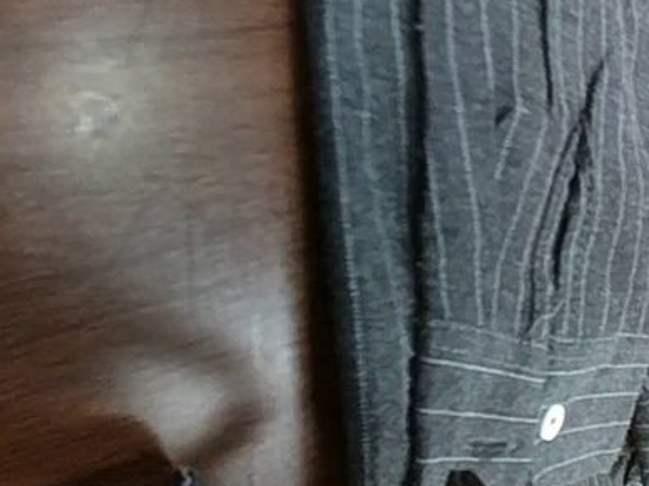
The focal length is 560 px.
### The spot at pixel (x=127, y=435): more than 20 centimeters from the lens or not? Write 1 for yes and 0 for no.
0

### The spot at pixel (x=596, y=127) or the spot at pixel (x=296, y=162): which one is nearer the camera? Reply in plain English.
Should be the spot at pixel (x=296, y=162).

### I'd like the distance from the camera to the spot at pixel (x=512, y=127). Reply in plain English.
About 13 centimeters.

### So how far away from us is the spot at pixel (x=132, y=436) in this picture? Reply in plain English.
Roughly 10 centimeters.

